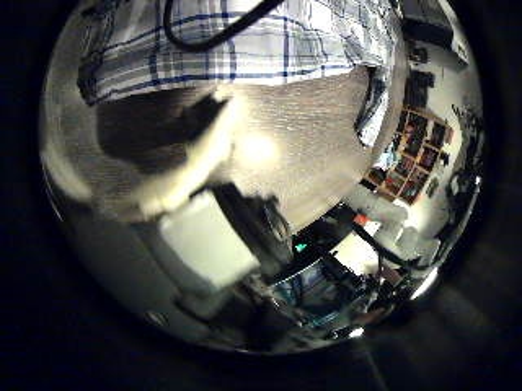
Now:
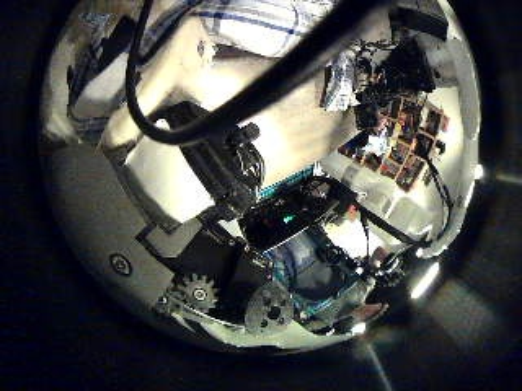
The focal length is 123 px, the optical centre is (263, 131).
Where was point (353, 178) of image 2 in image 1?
[369, 210]
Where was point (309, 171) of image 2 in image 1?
hidden
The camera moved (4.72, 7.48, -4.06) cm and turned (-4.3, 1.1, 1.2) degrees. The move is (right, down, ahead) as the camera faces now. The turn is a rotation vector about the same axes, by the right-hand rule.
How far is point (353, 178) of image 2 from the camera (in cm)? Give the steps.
In image 1: (369, 210)
Lens distortion: too large to triangulate
Depth ≈ 33.9 cm
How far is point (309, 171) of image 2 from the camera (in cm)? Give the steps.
In image 1: hidden, so can't triangulate
Depth ≈ 47.7 cm
